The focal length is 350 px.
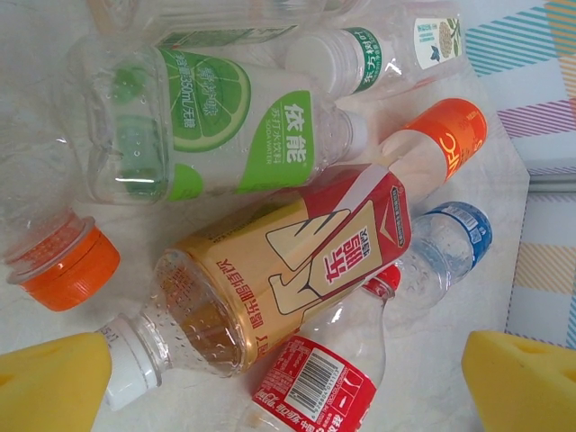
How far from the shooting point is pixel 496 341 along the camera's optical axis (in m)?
0.082

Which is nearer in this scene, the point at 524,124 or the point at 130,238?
the point at 130,238

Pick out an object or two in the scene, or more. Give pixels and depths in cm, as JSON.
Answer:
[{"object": "red-and-gold bottle", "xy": [296, 261], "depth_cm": 15.5}]

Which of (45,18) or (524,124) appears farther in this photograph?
(524,124)

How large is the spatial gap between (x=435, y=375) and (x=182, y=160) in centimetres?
41.7

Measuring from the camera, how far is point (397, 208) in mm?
207

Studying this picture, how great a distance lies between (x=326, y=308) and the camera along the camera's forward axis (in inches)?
6.79

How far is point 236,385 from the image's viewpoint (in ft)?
0.708

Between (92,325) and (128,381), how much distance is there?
0.156 ft

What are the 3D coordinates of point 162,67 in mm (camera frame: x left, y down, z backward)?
(40, -50, -118)

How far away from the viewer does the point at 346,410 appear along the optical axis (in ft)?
0.625

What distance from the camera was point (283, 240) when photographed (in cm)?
15.7

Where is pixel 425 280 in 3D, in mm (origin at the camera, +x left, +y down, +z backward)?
(-116, 52, -287)

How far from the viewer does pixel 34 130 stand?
0.098 metres

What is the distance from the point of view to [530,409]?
7.0 cm

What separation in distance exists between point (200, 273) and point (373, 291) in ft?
0.478

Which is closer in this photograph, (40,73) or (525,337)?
(40,73)

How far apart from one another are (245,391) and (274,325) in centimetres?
10.1
